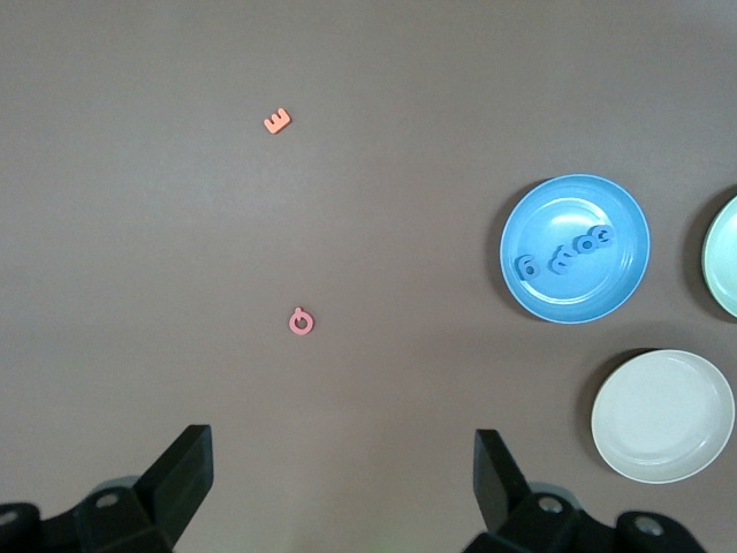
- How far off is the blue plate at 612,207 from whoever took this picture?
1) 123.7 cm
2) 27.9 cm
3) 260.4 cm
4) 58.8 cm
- 4
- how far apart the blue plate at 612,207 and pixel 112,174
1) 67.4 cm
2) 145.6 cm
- 1
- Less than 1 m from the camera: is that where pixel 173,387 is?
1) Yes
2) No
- 1
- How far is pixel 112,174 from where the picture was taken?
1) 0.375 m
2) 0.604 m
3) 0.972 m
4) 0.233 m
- 2
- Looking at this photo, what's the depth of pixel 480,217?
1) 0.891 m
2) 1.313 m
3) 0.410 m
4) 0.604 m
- 4
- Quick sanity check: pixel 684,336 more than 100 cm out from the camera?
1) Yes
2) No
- 2
